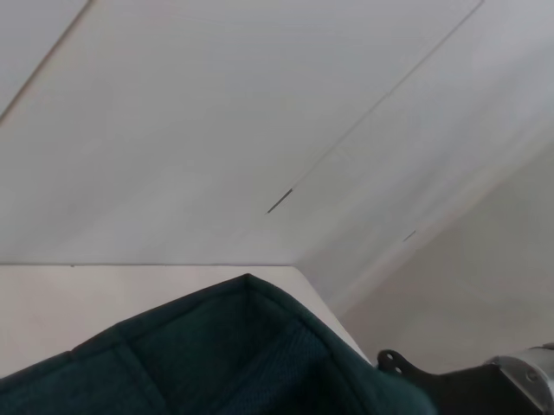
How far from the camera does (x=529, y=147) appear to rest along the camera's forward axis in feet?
4.251

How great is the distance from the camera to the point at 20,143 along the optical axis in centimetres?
33.1

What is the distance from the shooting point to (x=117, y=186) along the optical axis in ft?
1.395

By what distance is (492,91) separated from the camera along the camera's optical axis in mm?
786

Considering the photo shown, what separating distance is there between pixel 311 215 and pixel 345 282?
0.580m

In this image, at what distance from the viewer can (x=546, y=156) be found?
145.5cm

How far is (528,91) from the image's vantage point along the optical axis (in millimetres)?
896

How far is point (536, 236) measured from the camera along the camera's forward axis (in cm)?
145.7

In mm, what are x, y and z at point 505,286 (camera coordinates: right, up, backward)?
(651, -214, -1483)

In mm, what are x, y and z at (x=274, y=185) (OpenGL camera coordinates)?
(4, 28, -599)

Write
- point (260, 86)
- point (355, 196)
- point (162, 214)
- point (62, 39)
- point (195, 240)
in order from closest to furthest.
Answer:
point (62, 39)
point (260, 86)
point (162, 214)
point (195, 240)
point (355, 196)

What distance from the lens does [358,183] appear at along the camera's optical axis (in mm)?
762

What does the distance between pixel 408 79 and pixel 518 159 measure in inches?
35.43

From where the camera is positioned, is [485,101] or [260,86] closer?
[260,86]

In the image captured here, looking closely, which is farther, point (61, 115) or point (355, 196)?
point (355, 196)

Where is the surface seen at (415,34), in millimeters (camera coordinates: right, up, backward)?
(139, 171, -514)

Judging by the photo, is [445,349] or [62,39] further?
[445,349]

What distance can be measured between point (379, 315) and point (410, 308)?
0.099 metres

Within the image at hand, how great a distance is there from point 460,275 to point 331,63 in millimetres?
1224

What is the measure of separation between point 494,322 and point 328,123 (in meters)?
1.163

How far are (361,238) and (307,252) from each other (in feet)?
0.591

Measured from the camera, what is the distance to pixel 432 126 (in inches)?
29.68

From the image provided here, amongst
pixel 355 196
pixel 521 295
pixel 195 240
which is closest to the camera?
pixel 195 240
